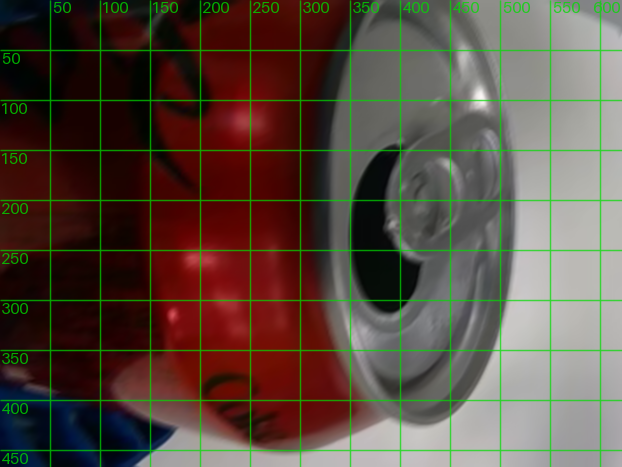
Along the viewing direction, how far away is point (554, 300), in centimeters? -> 48.4 centimeters.
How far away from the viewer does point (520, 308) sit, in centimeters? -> 43.0 centimeters.
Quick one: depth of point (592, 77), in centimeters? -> 56.0 centimeters.
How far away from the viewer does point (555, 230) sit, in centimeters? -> 48.2 centimeters.
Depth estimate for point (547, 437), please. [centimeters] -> 47.3 centimeters.
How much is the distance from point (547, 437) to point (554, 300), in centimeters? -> 9.6 centimeters.
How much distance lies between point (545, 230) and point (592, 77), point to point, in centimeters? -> 18.0 centimeters.
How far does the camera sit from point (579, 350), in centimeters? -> 53.1 centimeters.
